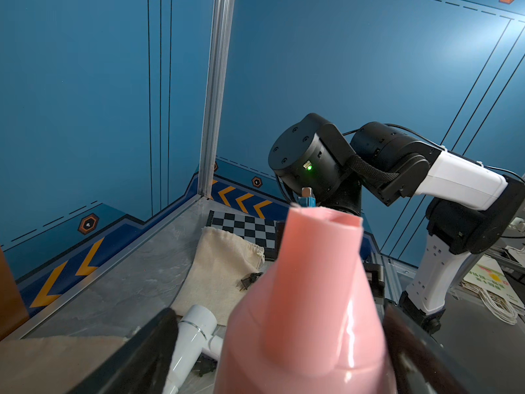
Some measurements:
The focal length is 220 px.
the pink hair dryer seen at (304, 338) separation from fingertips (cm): 4.1
